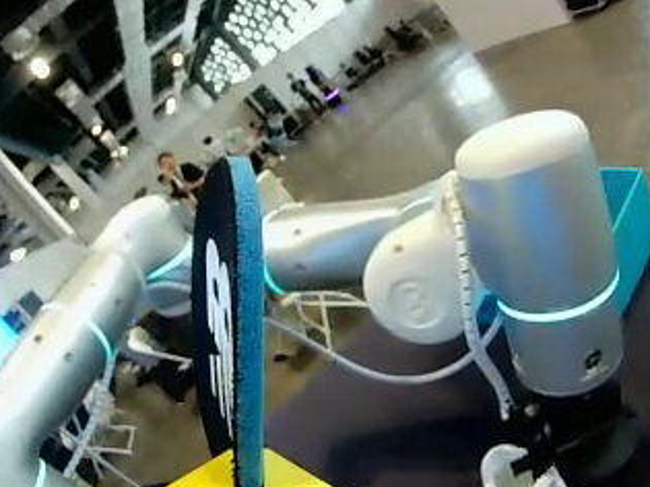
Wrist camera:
<question>For this image, is the point at (316, 168) less than 10 meters away from the camera?</question>
<answer>Yes.</answer>
<question>Which object, the point at (145, 335) or the point at (360, 128), has more distance to the camera?</question>
<answer>point at (360, 128)</answer>
<question>From where the camera is, is the point at (87, 108) the more distant one compared to the point at (537, 341)?</question>
<answer>Yes.</answer>
<question>I'd like the distance from the camera to the point at (46, 5). Answer in meters. Number only.</question>
<answer>4.70</answer>
<question>The point at (574, 306) — depth? Answer in meters. Number only.</question>
<answer>0.24</answer>
